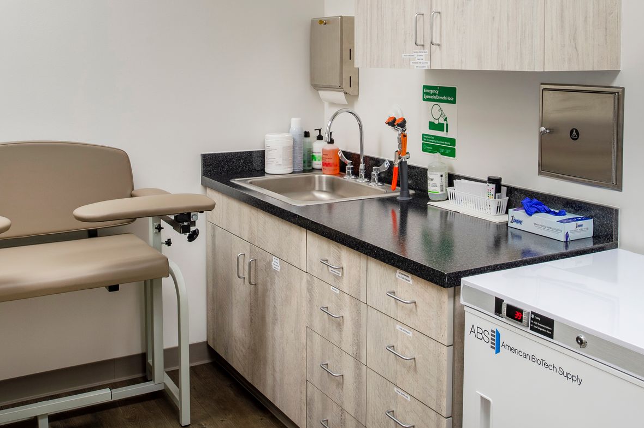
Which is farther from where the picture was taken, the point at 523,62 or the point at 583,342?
the point at 523,62

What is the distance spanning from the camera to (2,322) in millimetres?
3157

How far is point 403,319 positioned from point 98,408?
165 cm

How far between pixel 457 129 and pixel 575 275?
3.47ft

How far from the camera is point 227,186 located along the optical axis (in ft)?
10.9

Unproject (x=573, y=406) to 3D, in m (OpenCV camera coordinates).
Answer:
(0.53, 0.41, 1.62)

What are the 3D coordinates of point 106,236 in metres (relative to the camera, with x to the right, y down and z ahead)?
(-0.91, 0.09, 3.20)

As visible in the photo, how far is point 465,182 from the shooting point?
8.94ft

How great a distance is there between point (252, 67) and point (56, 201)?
111 cm

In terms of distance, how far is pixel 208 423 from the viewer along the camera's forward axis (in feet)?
10.0

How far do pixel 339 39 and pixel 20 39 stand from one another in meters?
1.36

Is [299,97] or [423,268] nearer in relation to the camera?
[423,268]

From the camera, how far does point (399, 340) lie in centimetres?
219

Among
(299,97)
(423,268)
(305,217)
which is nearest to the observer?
(423,268)

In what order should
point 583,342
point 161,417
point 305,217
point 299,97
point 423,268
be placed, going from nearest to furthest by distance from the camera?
point 583,342, point 423,268, point 305,217, point 161,417, point 299,97

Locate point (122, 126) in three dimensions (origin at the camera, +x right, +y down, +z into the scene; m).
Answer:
(-0.87, -0.38, 3.30)

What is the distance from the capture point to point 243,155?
360 cm

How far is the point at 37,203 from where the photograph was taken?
303 cm

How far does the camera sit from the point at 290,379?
2.90 m

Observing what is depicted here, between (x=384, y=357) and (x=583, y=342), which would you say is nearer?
(x=583, y=342)

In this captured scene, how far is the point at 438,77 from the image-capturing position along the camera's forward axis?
297 centimetres

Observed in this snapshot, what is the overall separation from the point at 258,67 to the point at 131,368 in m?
1.51

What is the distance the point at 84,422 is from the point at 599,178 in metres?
2.17
